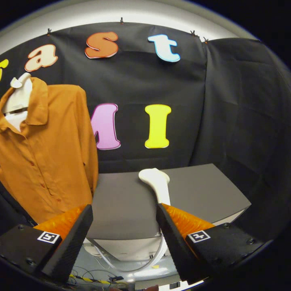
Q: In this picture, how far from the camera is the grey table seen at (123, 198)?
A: 0.38 m
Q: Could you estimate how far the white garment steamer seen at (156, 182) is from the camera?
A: 0.39 m
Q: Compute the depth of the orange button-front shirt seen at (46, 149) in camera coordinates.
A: 0.30 m
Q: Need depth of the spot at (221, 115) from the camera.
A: 0.78 m
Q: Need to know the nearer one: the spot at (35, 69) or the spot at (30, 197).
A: the spot at (30, 197)
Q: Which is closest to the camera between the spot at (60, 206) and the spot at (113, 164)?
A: the spot at (60, 206)
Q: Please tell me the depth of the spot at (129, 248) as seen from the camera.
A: 0.28 m
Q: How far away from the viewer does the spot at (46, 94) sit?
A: 0.25 m
